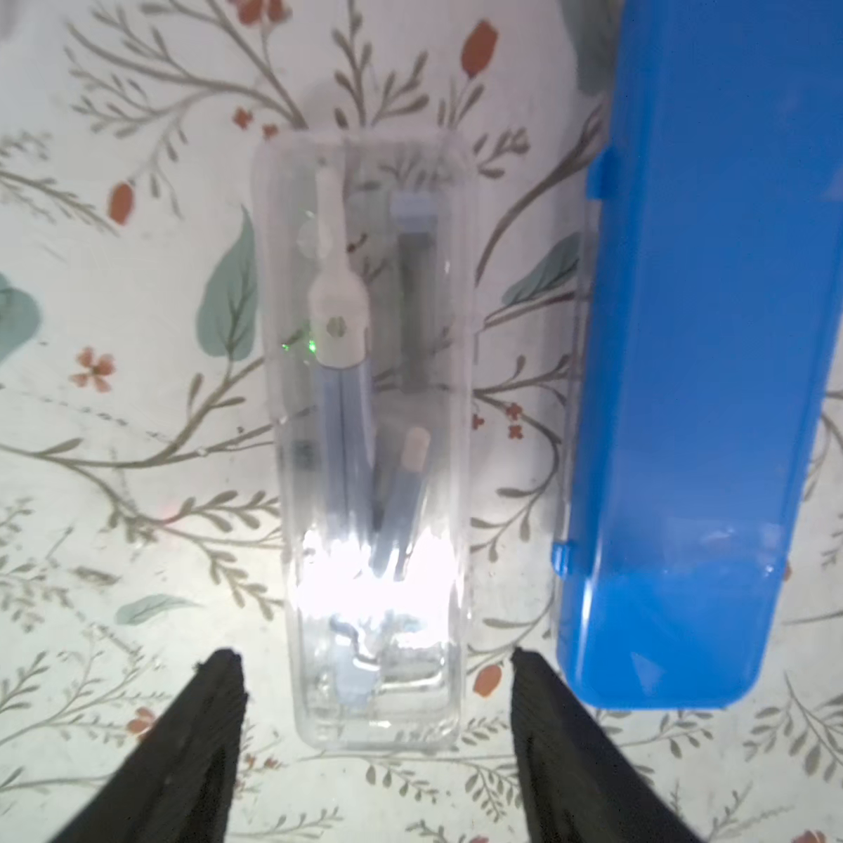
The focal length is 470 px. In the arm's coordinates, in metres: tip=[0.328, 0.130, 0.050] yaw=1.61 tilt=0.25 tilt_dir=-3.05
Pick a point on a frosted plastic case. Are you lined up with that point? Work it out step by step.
Frosted plastic case: at (361, 200)
Going straight down, the gripper lands at: (381, 576)
Gap right in the picture: about -0.005 m
Gap up in the picture: about 0.091 m
Picture right, in the arm's axes = (cos(yaw), sin(yaw)) = (cos(1.61), sin(1.61)) = (-0.039, 0.999)
Picture up, in the arm's axes = (-sin(yaw), cos(yaw)) = (-0.999, -0.039)
Move = gap right * picture right + gap up * picture up = -0.005 * (-0.039, 0.999) + 0.091 * (-0.999, -0.039) = (-0.091, -0.009) m
New position = tip + move = (0.328, 0.130) + (-0.091, -0.009) = (0.237, 0.121) m
Distance to move = sqrt((-0.091)^2 + (-0.009)^2) = 0.091 m
Lined up (within 0.02 m)? 0.091 >= 0.02, so no
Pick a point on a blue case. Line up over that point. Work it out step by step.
Blue case: at (730, 173)
Going straight down, the gripper lands at: (381, 576)
Gap right in the picture: about 0.070 m
Gap up in the picture: about 0.093 m
Picture right, in the arm's axes = (cos(yaw), sin(yaw)) = (cos(1.61), sin(1.61)) = (-0.039, 0.999)
Picture up, in the arm's axes = (-sin(yaw), cos(yaw)) = (-0.999, -0.039)
Move = gap right * picture right + gap up * picture up = 0.070 * (-0.039, 0.999) + 0.093 * (-0.999, -0.039) = (-0.096, 0.066) m
New position = tip + move = (0.328, 0.130) + (-0.096, 0.066) = (0.232, 0.196) m
Distance to move = sqrt((-0.096)^2 + 0.066^2) = 0.116 m
Lined up already (within 0.02 m)? 0.116 >= 0.02, so no
